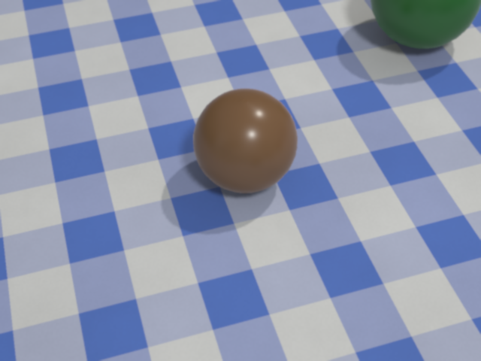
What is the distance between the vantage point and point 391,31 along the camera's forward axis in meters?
0.335

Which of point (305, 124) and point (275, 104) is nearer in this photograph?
point (275, 104)

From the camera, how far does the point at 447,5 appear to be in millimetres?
317

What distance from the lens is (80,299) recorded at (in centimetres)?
25.7

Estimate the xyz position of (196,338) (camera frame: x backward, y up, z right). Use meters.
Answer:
(-0.245, -0.052, -0.015)

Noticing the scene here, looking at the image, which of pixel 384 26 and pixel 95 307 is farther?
pixel 384 26

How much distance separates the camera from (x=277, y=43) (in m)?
0.356

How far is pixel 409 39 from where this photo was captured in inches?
13.08

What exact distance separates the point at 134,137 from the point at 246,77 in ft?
0.201

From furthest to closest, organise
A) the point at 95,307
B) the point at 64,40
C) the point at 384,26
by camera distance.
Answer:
the point at 64,40 > the point at 384,26 > the point at 95,307

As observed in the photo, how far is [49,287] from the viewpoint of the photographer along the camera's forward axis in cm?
26.0

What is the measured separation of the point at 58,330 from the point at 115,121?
0.105 m

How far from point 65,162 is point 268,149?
0.091 m

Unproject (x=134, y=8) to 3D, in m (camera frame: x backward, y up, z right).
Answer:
(-0.378, 0.088, -0.055)

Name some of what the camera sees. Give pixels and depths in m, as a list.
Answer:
- ball (245,141): 0.261 m

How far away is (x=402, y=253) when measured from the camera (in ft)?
0.880

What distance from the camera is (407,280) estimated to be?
26.0 centimetres

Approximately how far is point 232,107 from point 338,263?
68 mm
